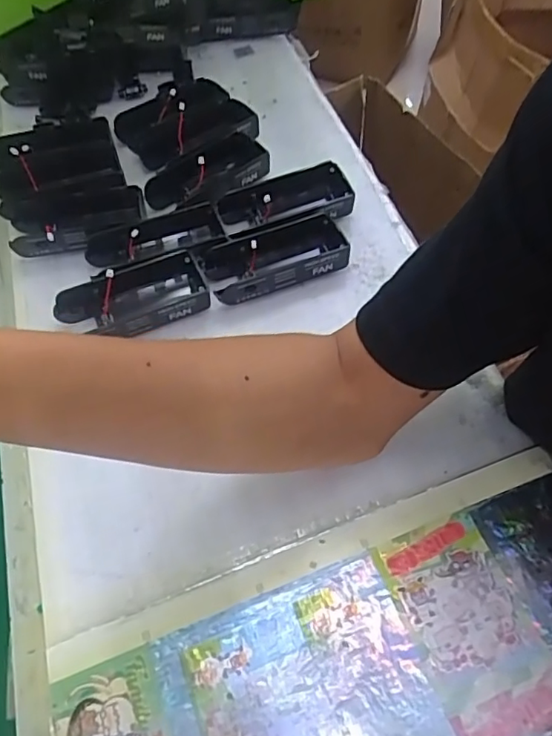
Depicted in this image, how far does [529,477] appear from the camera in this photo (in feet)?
1.175

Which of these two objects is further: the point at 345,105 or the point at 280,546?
the point at 345,105

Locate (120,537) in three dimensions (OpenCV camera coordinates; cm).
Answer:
(-9.5, 10.3, 34.5)

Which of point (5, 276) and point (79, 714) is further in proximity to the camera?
point (5, 276)

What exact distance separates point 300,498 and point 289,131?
361 mm

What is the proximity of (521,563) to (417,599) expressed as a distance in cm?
6.6

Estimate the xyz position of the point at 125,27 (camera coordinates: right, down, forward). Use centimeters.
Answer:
(-14.6, -33.0, 54.9)

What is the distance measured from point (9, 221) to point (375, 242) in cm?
30.5

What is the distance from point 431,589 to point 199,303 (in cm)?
24.7

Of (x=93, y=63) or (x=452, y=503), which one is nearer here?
(x=452, y=503)

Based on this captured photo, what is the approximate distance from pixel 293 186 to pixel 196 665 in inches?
14.35

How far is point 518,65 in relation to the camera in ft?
3.189

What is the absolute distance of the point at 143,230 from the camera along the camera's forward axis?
45.6 cm

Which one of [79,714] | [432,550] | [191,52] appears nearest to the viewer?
[79,714]

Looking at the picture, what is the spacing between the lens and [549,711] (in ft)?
0.951

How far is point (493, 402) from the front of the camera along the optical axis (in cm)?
38.5

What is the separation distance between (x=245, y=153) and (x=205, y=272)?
14.1cm

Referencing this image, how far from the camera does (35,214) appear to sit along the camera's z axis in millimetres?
466

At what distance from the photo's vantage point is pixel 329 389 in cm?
30.1

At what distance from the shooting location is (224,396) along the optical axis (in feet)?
0.842

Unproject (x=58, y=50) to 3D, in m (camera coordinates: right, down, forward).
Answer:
(-0.201, -0.293, 0.523)

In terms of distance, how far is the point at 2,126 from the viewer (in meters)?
0.571

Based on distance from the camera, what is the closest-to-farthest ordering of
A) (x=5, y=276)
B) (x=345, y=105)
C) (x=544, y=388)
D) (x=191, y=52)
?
(x=544, y=388)
(x=5, y=276)
(x=191, y=52)
(x=345, y=105)
